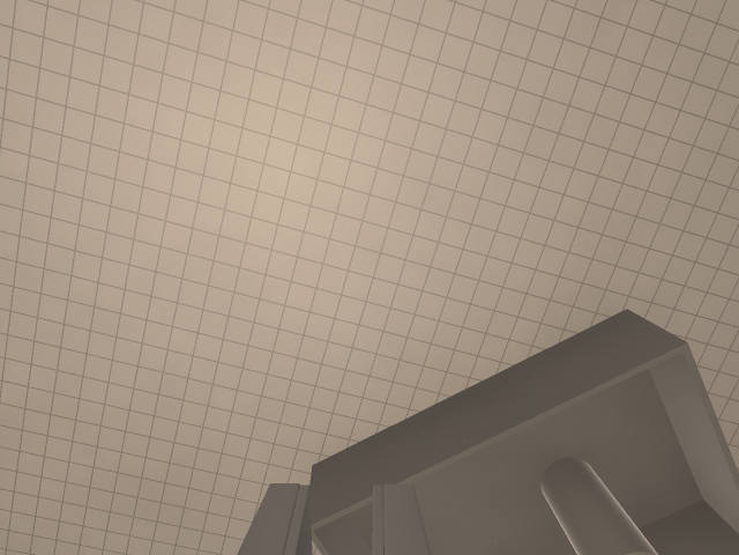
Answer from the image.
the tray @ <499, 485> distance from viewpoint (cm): 23.7
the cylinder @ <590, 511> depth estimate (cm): 20.0
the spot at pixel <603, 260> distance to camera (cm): 21.4
